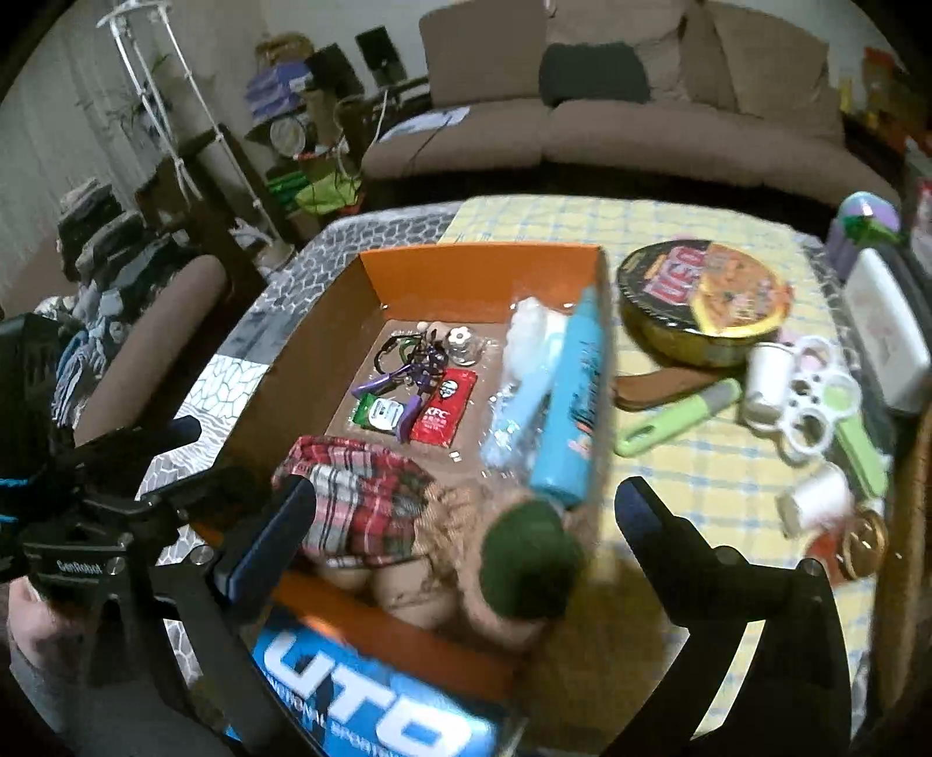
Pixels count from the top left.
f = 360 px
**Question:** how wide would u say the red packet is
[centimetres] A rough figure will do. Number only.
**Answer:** 3

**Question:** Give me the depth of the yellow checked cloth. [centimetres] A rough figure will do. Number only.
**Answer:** 21

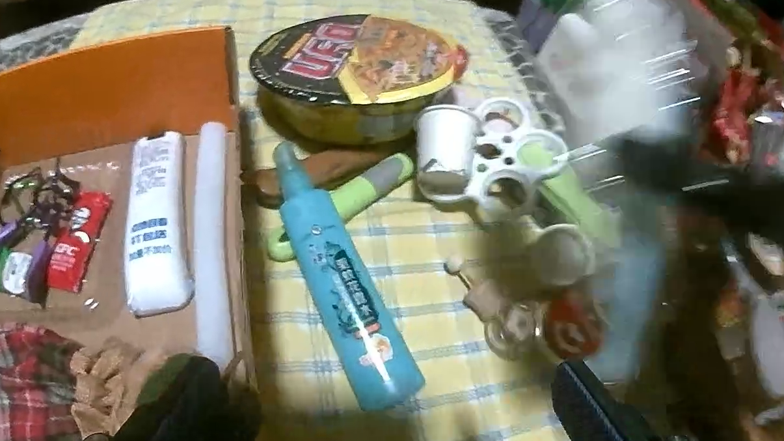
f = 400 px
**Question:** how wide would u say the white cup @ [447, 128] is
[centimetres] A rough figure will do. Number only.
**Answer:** 4

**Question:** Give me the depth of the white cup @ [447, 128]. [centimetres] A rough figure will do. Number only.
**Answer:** 26

